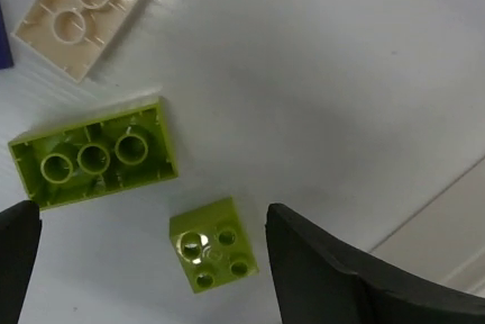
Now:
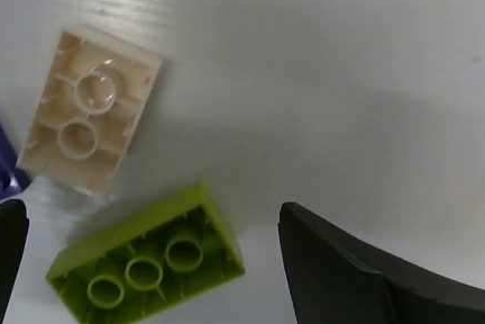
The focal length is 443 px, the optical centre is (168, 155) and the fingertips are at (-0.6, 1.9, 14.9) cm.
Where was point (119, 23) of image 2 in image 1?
out of view
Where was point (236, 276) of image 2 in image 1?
[170, 178]
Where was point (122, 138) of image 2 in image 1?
[105, 37]
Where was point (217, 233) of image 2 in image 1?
[163, 138]
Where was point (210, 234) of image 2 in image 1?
[157, 137]
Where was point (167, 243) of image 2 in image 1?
[119, 137]
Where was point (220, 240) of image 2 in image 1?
[163, 147]
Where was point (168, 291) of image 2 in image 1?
[110, 181]
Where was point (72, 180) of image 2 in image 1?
[54, 60]
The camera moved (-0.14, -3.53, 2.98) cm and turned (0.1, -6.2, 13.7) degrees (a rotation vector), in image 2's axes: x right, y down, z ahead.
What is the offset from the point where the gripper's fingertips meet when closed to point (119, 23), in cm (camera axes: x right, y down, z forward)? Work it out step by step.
In image 1: out of view, so can't triangulate
Depth ≈ 14.8 cm
Right of the camera = (x - centre x) · depth / focal length = (119 - 168) · 14.8 / 443 = -1.6 cm
Down from the camera = (y - centre y) · depth / focal length = (23 - 155) · 14.8 / 443 = -4.4 cm
Offset = (right, down, depth) - fingertips = (-1.6, -4.4, 14.8) - (-0.6, 1.9, 14.9) = (-1.0, -6.3, -0.1) cm
Would the fingertips close on that exact spot? no
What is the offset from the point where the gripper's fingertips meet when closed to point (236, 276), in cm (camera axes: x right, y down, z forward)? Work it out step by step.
In image 1: (170, 178)
Lens distortion: small
Corrected for the turn = (170, 178) rotated by (-0.1, 6.2, -13.7) degrees = (223, 172)
Parallax in y = 172 - 276 = -104 px
Pixels from centre = 172 - 155 = 17 px
Depth = (focal length · move down - pixels from centre · move ahead) / parallax = (443 · (-3.53) - 17 · 2.98) / (-104) = (-1563.79 - 50.66) / (-104) = -1614.45 / (-104) = 15.5 cm
Right of the camera = (x - centre x) · depth / focal length = (236 - 168) · 15.5 / 443 = 2.4 cm
Down from the camera = (y - centre y) · depth / focal length = (276 - 155) · 15.5 / 443 = 4.2 cm
Offset = (right, down, depth) - fingertips = (2.4, 4.2, 15.5) - (-0.6, 1.9, 14.9) = (3.0, 2.3, 0.6) cm
Would the fingertips close on that exact spot? no
